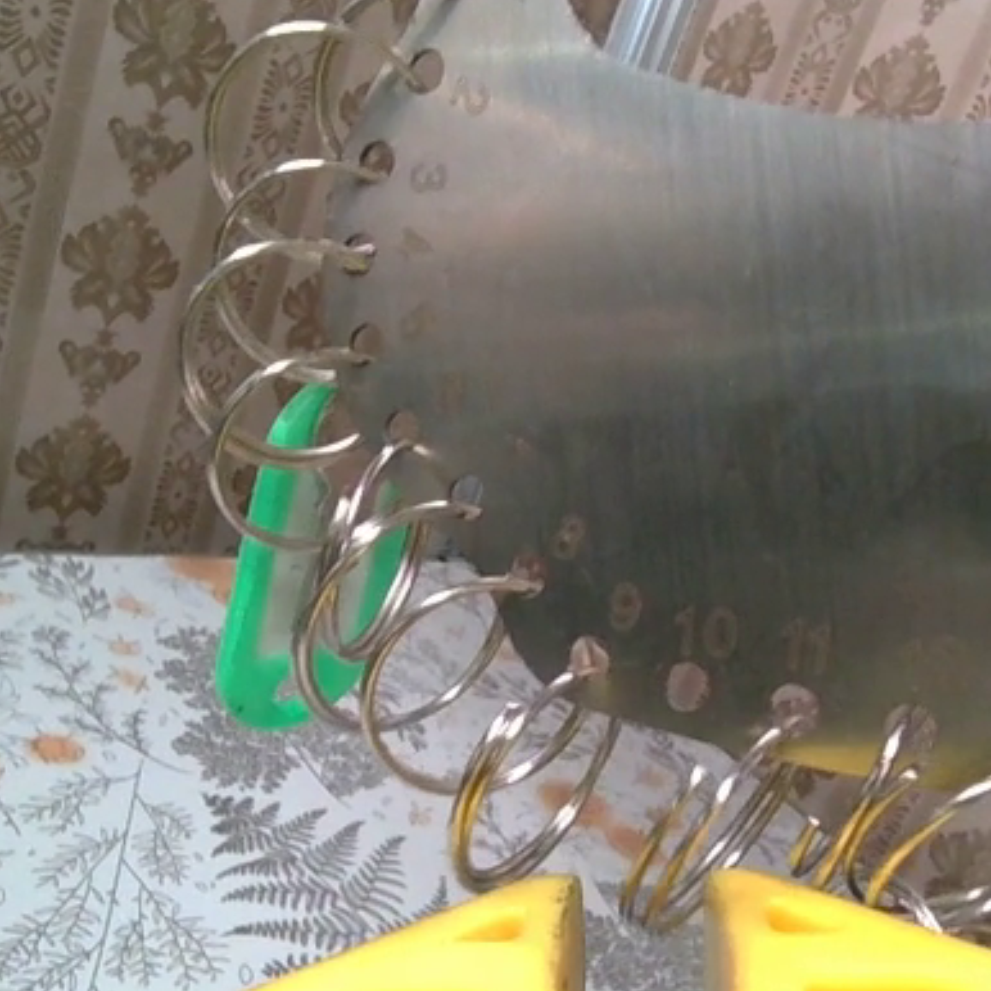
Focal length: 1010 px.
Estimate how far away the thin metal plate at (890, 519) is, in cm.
8.1
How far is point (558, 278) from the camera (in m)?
0.090
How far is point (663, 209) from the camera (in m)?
0.086
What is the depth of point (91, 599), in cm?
54.7
